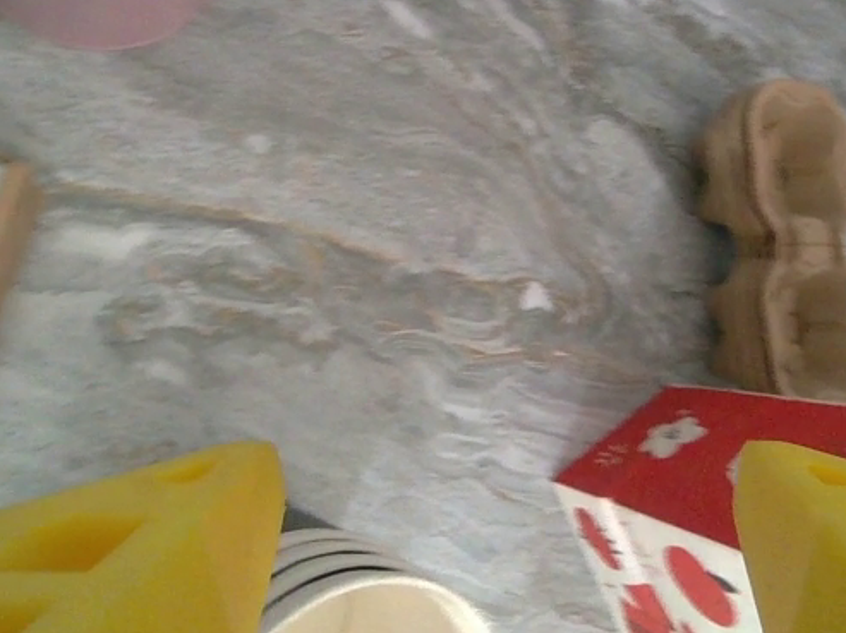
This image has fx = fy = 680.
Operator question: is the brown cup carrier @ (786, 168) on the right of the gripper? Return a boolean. true
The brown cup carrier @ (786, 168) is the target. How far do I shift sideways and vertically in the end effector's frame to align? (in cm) right by 19.9 cm / down by 9.8 cm
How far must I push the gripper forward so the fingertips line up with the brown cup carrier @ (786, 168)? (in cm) 38.2 cm
